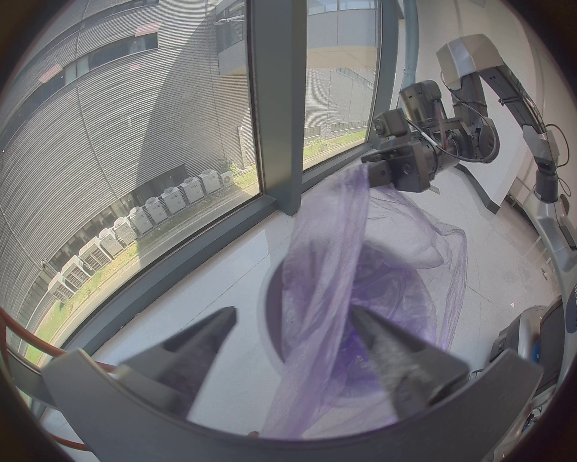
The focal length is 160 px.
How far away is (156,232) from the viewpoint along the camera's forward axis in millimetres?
391

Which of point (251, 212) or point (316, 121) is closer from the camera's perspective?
point (251, 212)

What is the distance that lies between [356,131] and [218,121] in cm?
121.1

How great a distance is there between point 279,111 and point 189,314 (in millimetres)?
619

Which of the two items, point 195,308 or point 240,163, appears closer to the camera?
point 195,308

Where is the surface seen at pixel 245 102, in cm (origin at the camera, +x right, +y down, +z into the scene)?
(-14.0, -41.4, 40.5)

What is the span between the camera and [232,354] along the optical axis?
0.958 feet

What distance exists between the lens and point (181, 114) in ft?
0.982

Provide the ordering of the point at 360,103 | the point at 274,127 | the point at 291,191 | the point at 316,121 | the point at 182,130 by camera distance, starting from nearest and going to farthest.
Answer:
the point at 182,130
the point at 274,127
the point at 291,191
the point at 316,121
the point at 360,103

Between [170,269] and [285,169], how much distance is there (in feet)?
1.567

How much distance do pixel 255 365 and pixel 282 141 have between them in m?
0.597

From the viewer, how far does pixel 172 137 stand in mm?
314

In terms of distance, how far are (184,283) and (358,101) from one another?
1534 millimetres

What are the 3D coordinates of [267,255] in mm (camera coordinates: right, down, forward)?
(-66, 78, 500)

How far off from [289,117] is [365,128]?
4.517ft

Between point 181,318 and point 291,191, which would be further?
point 291,191

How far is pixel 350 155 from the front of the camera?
1063mm

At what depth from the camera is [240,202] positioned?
598mm

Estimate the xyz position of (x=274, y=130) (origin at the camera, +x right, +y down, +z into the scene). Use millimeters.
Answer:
(-42, -310, 429)

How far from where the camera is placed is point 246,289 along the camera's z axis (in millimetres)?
413

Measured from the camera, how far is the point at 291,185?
0.522 meters

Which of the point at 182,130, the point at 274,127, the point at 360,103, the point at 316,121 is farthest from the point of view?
the point at 360,103

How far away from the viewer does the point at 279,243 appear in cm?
53.7
